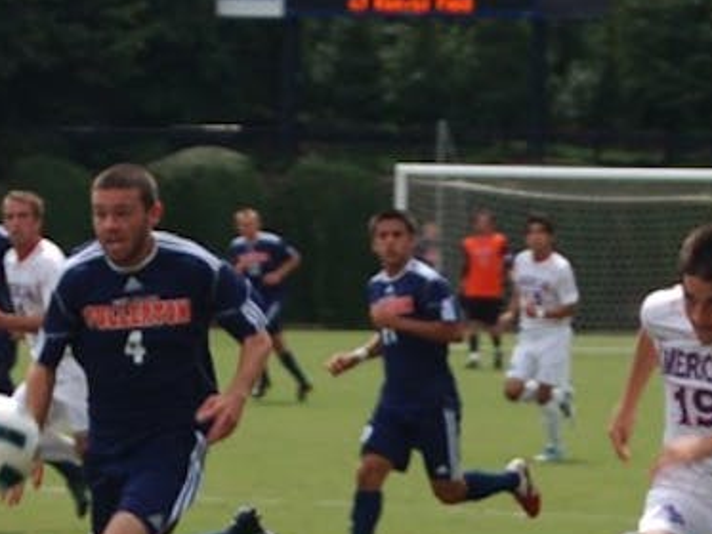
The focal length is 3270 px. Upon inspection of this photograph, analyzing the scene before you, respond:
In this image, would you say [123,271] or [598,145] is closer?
[123,271]

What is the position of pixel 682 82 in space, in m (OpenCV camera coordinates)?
(5.95, -3.36, 59.95)

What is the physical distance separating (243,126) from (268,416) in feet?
100

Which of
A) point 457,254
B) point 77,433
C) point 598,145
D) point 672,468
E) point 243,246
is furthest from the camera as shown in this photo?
point 598,145

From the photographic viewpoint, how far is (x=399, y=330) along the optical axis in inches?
609

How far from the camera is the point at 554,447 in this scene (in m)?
24.1

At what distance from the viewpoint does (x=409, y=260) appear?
51.2ft

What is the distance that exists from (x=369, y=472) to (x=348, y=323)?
3386cm

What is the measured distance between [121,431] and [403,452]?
4976 millimetres

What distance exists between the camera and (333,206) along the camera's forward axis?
162ft

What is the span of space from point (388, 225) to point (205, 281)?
4960 millimetres

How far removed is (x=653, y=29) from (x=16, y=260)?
4298cm

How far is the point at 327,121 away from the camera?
60202 millimetres

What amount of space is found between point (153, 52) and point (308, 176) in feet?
41.9

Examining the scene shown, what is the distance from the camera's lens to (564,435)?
26659 mm

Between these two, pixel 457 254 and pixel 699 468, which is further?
pixel 457 254

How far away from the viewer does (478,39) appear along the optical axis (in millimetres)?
60116

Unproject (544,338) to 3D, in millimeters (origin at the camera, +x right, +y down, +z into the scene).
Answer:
(1481, 562, 25742)

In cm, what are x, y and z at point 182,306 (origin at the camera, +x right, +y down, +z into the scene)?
(-56, 13, 1059)

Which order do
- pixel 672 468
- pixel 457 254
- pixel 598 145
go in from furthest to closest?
pixel 598 145, pixel 457 254, pixel 672 468

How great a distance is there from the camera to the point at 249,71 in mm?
62350

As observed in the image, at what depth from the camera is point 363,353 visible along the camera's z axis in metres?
16.2

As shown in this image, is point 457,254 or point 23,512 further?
point 457,254
